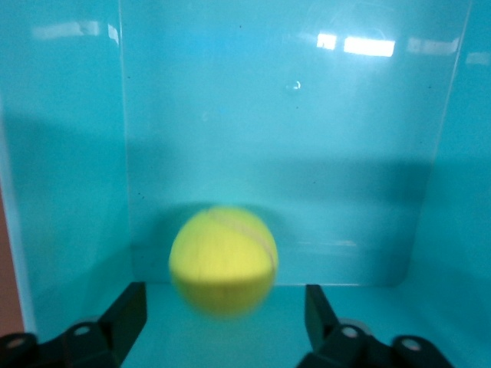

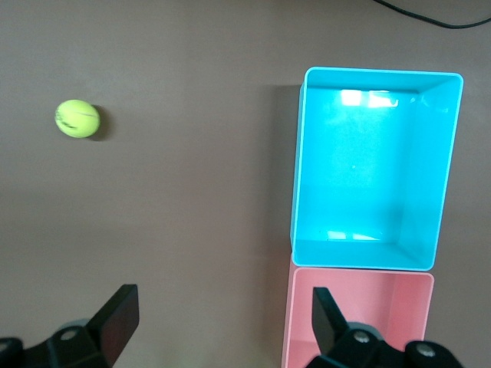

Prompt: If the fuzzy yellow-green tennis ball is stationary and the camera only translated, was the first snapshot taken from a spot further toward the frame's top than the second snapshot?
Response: yes

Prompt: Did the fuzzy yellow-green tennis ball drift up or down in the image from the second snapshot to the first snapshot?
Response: down

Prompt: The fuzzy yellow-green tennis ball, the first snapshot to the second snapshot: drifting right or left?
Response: left

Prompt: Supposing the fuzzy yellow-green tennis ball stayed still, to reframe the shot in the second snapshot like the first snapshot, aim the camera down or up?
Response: up

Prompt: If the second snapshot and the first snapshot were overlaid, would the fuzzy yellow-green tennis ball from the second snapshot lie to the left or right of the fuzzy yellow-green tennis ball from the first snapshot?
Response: left

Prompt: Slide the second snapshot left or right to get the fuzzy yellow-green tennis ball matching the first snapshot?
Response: right

